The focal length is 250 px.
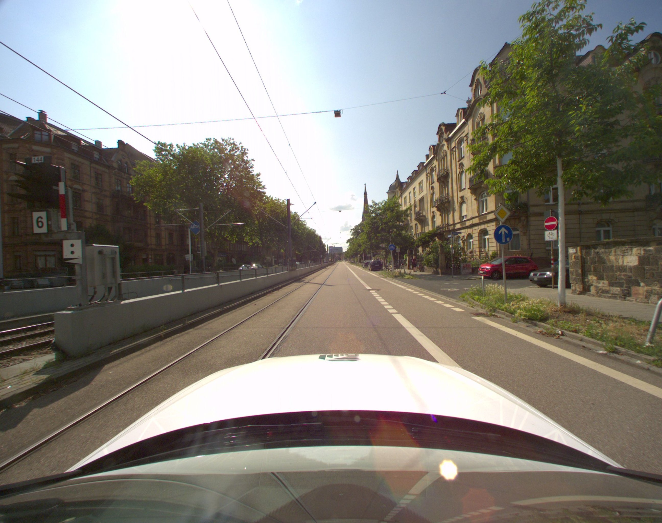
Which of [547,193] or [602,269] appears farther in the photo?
[602,269]

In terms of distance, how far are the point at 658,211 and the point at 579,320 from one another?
25.9 m

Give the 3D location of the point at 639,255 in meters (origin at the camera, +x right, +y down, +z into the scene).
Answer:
(8.57, -0.12, 6.99)

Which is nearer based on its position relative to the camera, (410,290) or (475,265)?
(410,290)

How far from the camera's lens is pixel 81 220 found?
30684mm

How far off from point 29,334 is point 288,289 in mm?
9532

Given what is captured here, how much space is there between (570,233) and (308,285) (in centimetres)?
2204

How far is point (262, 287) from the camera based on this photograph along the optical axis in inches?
531

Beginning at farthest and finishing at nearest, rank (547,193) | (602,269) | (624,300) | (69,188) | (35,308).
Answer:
(35,308)
(602,269)
(624,300)
(547,193)
(69,188)

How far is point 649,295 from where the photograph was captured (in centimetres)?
680

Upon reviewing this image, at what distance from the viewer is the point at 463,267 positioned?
20661 mm

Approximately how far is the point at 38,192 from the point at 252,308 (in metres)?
35.8

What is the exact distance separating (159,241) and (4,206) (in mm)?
17927

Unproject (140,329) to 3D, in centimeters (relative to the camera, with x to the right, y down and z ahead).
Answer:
(-415, 145, 527)

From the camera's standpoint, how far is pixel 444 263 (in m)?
20.4

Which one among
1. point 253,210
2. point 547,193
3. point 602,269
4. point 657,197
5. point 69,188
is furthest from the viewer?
point 253,210

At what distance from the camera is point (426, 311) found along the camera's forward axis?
7271 mm

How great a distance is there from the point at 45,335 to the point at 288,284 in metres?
11.2

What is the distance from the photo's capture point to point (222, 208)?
107ft

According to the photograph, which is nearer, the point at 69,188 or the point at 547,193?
the point at 69,188

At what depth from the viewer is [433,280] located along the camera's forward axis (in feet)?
58.8

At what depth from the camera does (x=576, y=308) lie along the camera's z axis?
19.2ft

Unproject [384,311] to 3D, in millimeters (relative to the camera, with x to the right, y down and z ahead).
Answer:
(1436, 1505, 7308)
